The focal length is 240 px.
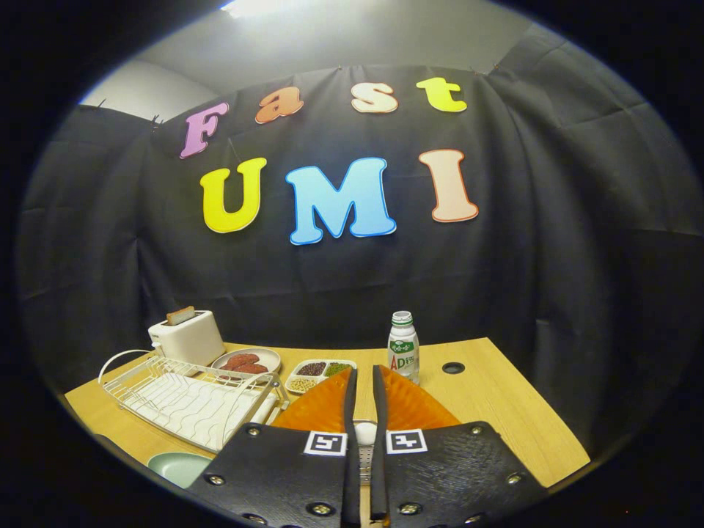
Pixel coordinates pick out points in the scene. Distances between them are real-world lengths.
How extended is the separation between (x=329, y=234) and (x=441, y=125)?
2.010ft

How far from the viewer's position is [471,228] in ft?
2.309

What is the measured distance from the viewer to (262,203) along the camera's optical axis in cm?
77.8

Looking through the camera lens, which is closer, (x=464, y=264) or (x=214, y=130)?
(x=464, y=264)

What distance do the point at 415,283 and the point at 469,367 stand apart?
348 mm

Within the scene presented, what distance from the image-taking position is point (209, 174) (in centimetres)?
79.3

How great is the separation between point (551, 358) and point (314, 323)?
83.5cm

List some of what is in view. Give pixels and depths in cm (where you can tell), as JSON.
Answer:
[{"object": "orange basket", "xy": [325, 410]}, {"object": "pale spoon", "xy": [366, 432]}, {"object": "wooden table", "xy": [515, 417], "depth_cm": 24.9}, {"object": "white wire dish rack", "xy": [185, 399]}, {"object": "white toaster", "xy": [188, 337], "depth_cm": 49.9}, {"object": "light green plate", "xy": [180, 468]}]

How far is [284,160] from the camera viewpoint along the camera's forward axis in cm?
76.2

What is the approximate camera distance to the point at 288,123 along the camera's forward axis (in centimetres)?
75.4

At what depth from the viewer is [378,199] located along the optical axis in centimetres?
73.5

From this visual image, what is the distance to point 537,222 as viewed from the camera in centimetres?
62.0

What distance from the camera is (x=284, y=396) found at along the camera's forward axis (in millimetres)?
408

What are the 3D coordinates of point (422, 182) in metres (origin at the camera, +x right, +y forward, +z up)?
(0.225, 0.716, 0.304)

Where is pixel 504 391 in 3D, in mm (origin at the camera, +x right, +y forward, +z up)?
(297, 336, -288)

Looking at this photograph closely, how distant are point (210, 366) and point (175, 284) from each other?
0.481 meters

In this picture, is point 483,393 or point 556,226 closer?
point 483,393

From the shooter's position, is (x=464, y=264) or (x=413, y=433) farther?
(x=464, y=264)
